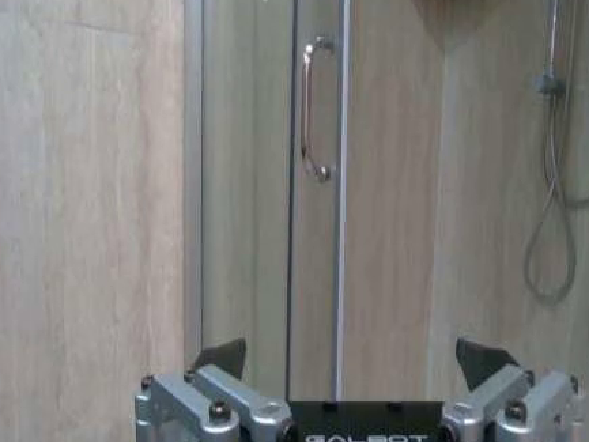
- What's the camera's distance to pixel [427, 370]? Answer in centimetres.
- 150.5 cm
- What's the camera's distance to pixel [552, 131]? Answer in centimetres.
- 110.0 cm
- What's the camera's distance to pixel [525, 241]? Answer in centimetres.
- 118.2 cm
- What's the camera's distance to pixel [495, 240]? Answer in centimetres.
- 126.3 cm
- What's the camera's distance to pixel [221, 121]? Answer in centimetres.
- 98.0 cm
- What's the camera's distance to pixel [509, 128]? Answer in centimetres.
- 121.5 cm
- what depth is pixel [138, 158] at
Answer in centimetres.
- 91.5 cm
